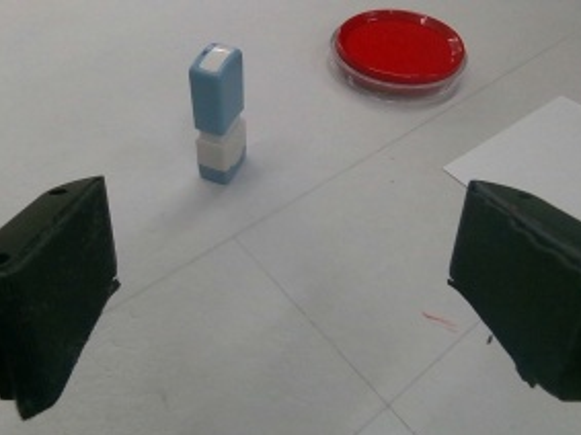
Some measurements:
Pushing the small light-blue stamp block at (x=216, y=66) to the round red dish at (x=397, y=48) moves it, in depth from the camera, farther
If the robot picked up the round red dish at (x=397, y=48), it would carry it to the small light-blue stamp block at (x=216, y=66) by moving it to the left in the frame.
